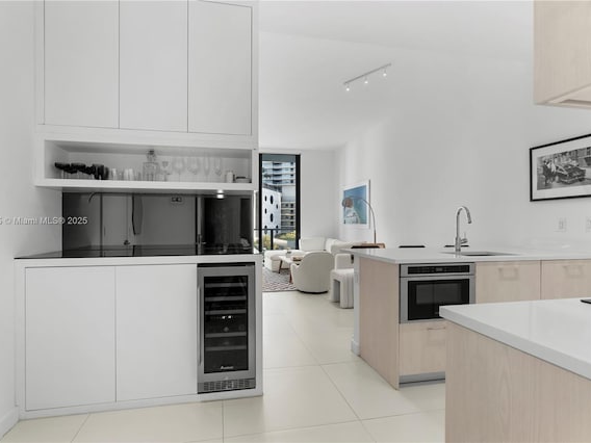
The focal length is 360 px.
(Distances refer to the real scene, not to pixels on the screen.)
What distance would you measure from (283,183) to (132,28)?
7127 mm

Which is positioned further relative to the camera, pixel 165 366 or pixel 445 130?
pixel 445 130

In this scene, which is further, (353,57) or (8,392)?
(353,57)

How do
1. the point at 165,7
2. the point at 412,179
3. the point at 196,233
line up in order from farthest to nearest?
the point at 412,179
the point at 196,233
the point at 165,7

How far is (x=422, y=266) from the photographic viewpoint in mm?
2494

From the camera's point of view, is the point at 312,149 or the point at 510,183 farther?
the point at 312,149

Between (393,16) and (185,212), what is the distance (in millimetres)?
2294

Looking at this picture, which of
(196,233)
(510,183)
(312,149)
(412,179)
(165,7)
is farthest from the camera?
(312,149)

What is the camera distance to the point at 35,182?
2.27 meters

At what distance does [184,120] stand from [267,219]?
270 inches

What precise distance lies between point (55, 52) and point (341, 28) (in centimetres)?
218

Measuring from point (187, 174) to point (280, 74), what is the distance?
7.16 feet

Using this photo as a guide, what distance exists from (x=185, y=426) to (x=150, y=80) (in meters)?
2.19

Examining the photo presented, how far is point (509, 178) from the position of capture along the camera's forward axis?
11.7 feet

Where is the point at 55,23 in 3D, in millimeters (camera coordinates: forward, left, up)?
(2269, 1542, 1274)

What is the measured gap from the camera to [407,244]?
5.68m

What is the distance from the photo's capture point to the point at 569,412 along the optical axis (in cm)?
69

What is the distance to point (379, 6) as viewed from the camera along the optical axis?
2.71 metres

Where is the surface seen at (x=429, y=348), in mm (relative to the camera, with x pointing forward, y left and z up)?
(2556, -943, -901)

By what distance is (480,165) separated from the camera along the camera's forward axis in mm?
3973

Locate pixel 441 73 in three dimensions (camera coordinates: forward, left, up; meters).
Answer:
(4.21, -1.69, 1.72)

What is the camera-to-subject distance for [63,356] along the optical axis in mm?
2108

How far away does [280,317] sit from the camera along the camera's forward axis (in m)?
4.28
